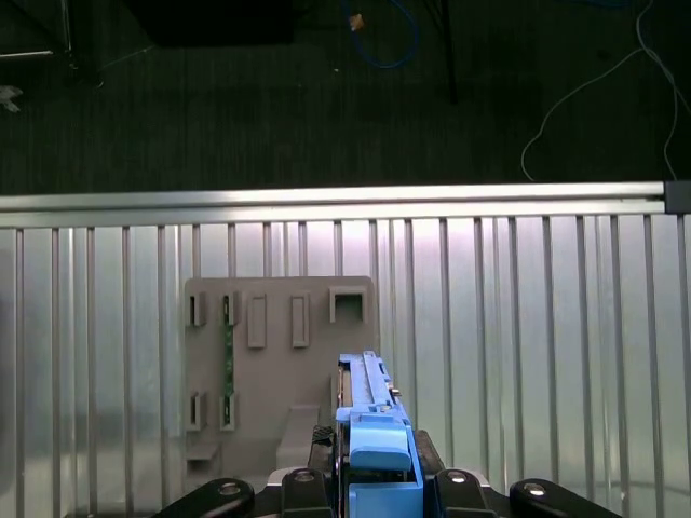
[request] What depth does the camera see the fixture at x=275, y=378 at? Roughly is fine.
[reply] 46 cm
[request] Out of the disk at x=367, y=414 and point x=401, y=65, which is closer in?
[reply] the disk at x=367, y=414
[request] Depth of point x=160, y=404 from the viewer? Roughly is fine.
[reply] 47 cm
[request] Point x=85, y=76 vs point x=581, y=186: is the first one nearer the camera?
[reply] no
